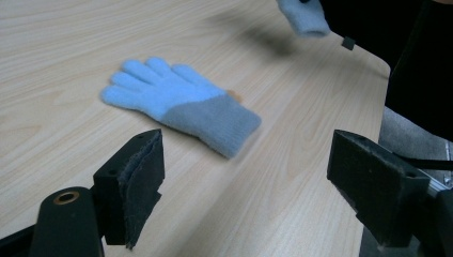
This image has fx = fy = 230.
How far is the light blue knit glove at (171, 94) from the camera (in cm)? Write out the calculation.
Real size ≈ 13.1 cm
Edge pixels: (118, 71), (251, 131)
Size in the image = sqrt((251 - 118)^2 + (131 - 71)^2) = 146 px
Distance from the camera = focal length * real size / size in the image = 230 * 13.1 / 146 = 20.6 cm
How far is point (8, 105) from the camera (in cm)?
16.6
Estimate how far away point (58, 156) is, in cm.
15.3
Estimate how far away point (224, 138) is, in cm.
17.9
